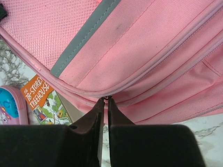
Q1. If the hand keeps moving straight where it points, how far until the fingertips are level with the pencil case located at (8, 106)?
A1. 10.9 centimetres.

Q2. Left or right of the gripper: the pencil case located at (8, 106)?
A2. Left.

